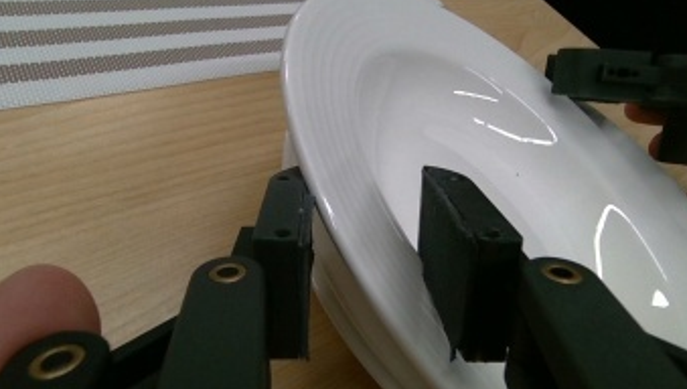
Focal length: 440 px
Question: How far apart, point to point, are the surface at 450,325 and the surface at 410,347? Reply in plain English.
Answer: The direct distance between the surface at 450,325 and the surface at 410,347 works out to 0.009 meters.

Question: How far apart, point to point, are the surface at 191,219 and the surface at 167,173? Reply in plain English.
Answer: The direct distance between the surface at 191,219 and the surface at 167,173 works out to 0.024 meters.

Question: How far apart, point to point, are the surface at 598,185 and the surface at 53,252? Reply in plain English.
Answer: The direct distance between the surface at 598,185 and the surface at 53,252 works out to 0.237 meters.

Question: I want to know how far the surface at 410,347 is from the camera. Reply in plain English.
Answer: The surface at 410,347 is at a depth of 0.084 meters.

